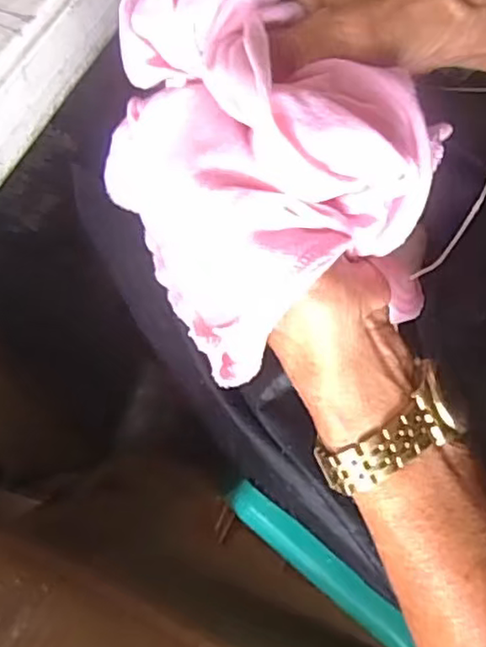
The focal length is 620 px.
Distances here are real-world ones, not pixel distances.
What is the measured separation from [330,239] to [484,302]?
153mm

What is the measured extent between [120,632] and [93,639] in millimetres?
15

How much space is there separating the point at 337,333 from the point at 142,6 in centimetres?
13.1

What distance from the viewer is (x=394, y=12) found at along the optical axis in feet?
0.670

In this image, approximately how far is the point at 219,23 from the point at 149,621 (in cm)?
36.6

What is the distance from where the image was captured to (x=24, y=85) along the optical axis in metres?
0.252

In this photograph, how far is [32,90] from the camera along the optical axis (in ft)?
0.844

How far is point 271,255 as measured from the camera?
0.622ft

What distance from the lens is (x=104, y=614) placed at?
1.425ft

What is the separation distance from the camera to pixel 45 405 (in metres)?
0.906

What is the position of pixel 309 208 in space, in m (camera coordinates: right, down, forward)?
(0.021, -0.038, 0.193)

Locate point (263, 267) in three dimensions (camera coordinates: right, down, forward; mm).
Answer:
(7, -19, 191)

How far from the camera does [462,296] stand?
0.327 meters

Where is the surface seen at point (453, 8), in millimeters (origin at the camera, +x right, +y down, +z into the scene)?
(82, -123, 215)

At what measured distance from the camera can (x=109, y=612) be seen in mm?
435

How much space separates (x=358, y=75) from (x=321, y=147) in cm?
3.7

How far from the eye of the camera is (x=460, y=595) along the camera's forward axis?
0.750 feet
